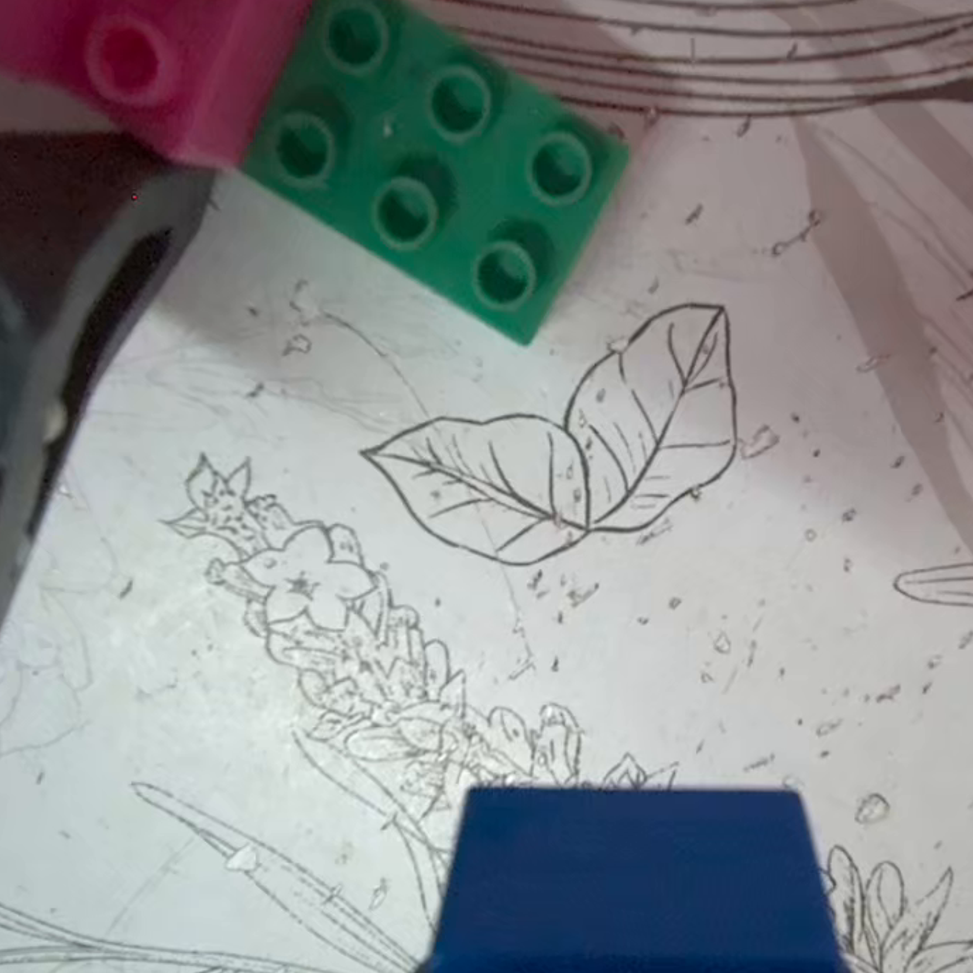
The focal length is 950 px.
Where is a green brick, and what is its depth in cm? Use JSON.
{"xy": [411, 140], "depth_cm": 13.7}
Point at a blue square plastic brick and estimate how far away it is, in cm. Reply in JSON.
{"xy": [637, 945], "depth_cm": 7.3}
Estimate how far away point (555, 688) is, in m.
0.177
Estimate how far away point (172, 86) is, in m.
0.117
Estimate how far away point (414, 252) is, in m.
0.140
